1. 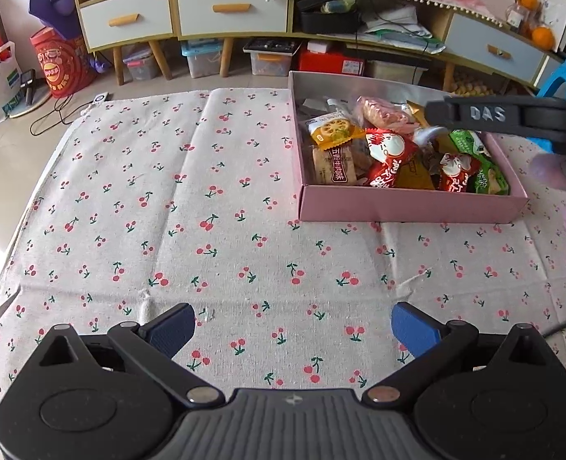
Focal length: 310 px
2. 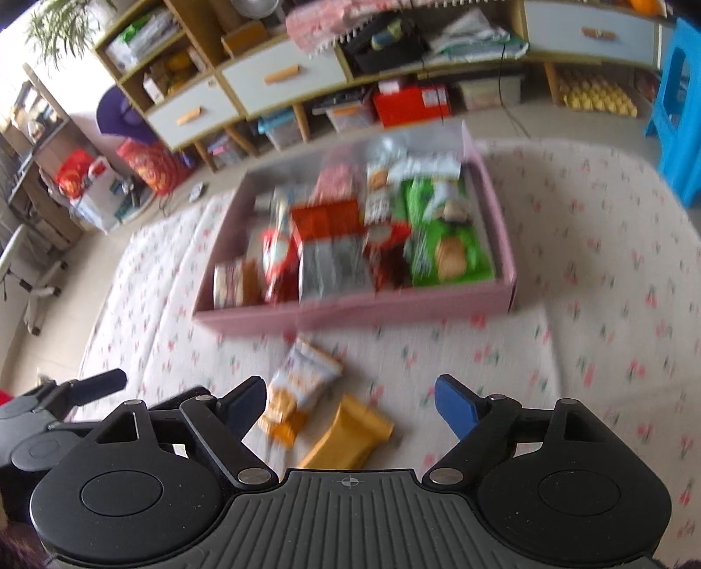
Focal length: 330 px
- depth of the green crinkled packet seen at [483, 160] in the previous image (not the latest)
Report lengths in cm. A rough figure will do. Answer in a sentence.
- The camera depth at the green crinkled packet seen at [483, 160] in the previous image (not the latest) is 28 centimeters.
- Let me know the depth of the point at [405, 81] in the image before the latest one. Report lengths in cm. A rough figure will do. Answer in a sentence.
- In camera coordinates, the point at [405, 81] in the image before the latest one has a depth of 103 centimeters.
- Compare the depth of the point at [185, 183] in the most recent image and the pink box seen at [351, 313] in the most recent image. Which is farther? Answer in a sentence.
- Between the point at [185, 183] in the most recent image and the pink box seen at [351, 313] in the most recent image, the greater distance from the camera belongs to the point at [185, 183] in the most recent image.
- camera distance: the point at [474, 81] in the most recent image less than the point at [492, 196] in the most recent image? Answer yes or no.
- no
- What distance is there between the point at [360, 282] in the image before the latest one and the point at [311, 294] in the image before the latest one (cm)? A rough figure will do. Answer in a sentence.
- Going straight from the point at [360, 282] in the image before the latest one to the point at [311, 294] in the image before the latest one covers 4 centimeters.
